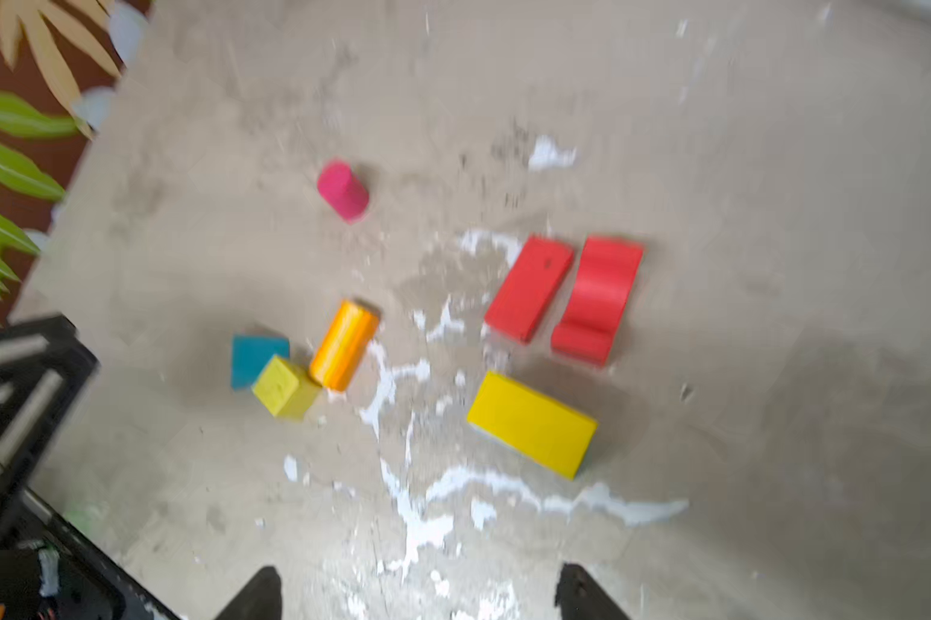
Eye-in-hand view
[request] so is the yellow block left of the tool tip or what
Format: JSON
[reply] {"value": false}
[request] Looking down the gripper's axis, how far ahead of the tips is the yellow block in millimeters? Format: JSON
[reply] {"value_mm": 103}
